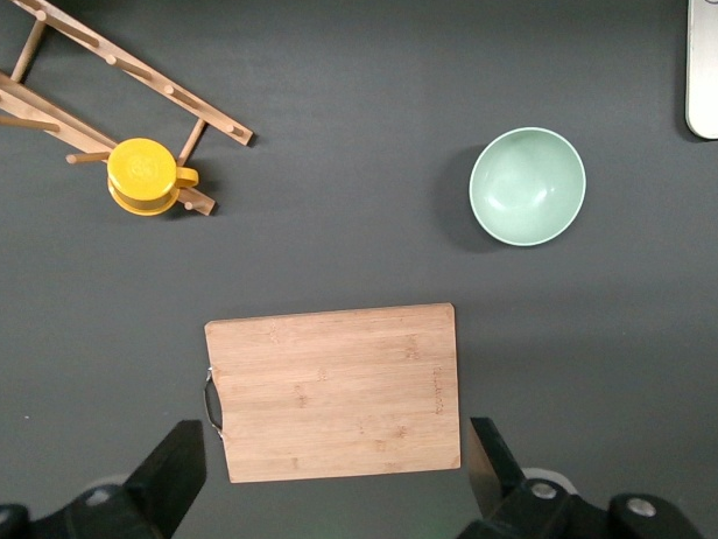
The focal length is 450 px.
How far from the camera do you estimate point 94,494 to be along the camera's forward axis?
10.4cm

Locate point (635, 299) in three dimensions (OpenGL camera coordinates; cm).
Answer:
(37.0, -4.0, -59.4)

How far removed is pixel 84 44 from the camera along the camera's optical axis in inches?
19.71

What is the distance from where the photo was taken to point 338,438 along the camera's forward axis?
0.63 m

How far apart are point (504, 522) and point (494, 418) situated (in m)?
0.59

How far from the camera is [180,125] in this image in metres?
0.57

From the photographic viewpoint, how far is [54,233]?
59.8cm

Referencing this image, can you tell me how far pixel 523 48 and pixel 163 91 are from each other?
1.393 ft

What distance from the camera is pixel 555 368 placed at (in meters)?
0.61

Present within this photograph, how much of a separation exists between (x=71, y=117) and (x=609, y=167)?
671 mm

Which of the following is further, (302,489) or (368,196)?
(302,489)

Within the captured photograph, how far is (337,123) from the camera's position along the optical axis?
565mm

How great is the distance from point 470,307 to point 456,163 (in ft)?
0.62

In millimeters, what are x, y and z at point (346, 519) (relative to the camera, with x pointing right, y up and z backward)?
(-18, -372, -663)

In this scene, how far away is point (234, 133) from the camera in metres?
0.54

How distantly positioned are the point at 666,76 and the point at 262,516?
31.67 inches

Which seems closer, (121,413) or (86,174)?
(86,174)

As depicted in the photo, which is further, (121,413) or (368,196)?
(121,413)

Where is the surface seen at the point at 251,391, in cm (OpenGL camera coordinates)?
(-14.7, -16.7, -61.6)

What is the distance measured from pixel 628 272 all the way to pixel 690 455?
29.3cm

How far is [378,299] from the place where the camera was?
0.60 meters
